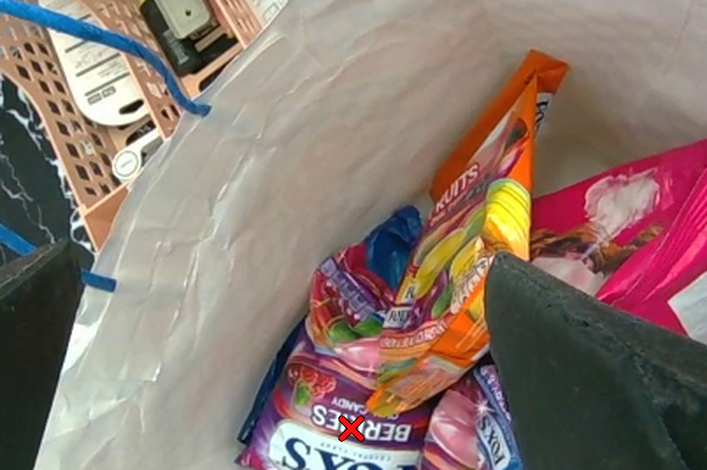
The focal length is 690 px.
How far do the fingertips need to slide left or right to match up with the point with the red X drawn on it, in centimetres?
Right 3.6cm

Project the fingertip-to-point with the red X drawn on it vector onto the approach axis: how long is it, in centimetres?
Approximately 4.9cm

